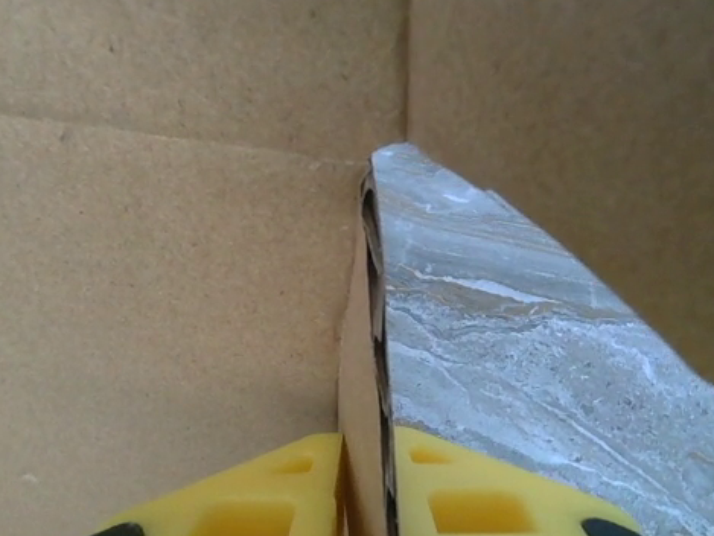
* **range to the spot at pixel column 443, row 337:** 28.3cm.
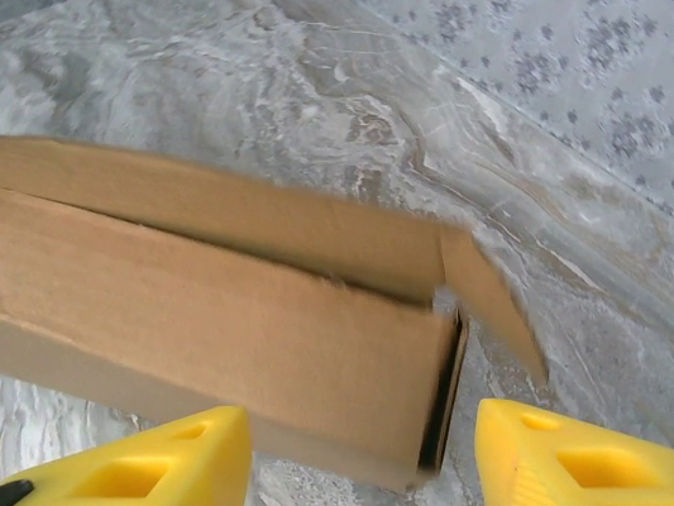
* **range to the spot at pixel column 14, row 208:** 18.6cm.
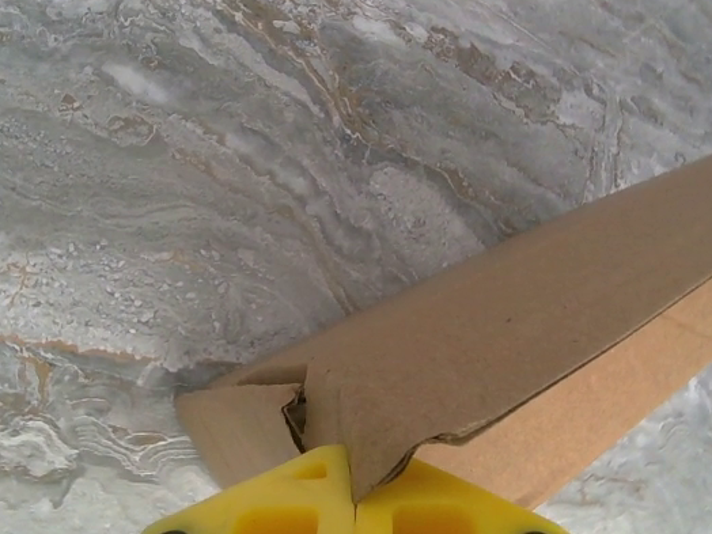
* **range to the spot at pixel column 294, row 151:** 30.0cm.
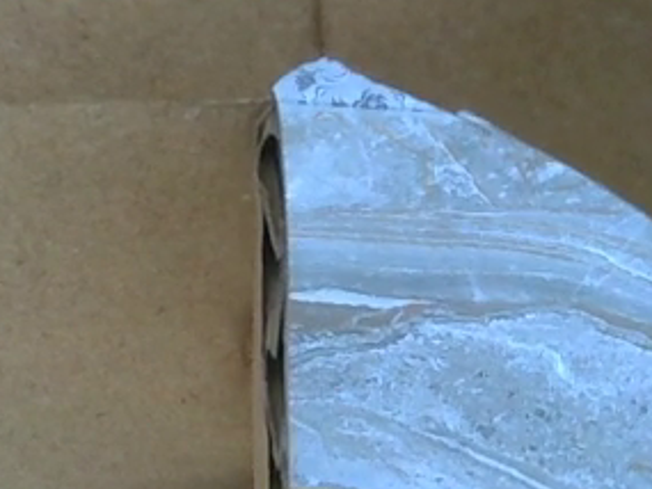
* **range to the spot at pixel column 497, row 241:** 35.1cm.
